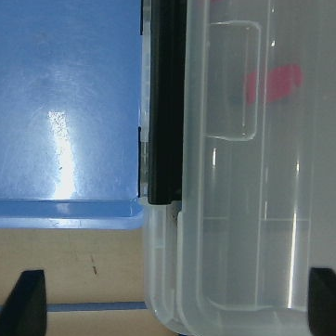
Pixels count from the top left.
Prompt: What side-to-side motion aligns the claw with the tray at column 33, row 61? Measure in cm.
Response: left 13.8 cm

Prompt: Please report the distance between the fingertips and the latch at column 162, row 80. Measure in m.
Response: 0.170 m

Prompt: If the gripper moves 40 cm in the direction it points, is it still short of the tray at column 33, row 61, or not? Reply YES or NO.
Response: NO

